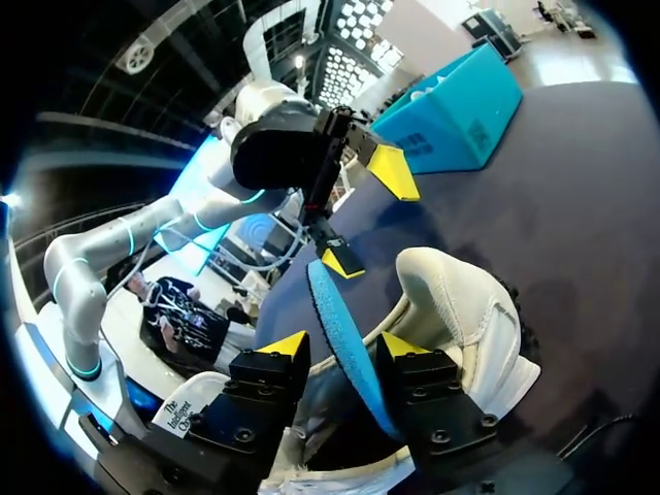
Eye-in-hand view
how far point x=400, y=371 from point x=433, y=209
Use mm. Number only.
293

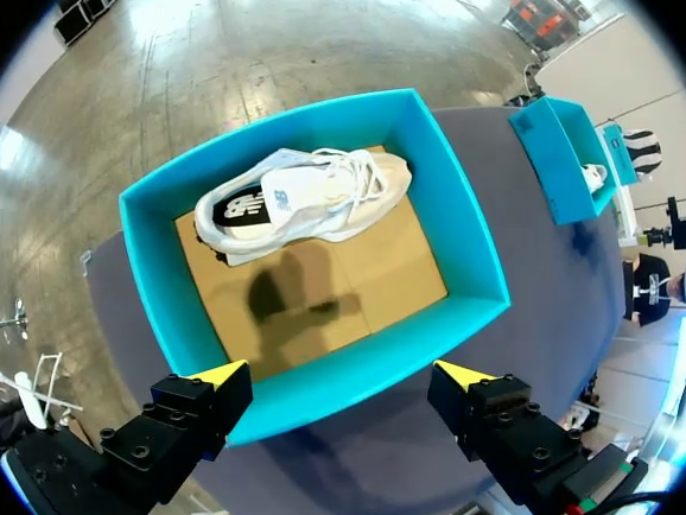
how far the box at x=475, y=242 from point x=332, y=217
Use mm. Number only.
177

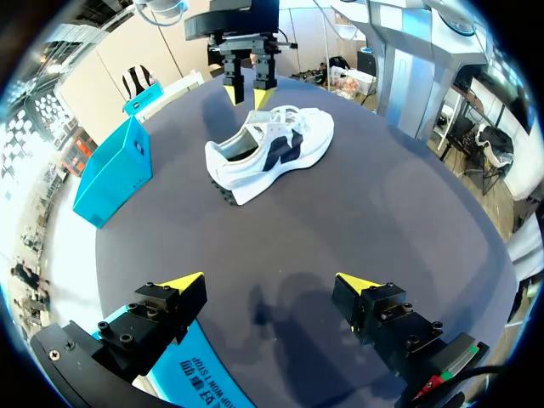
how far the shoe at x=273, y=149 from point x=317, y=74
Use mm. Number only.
2693

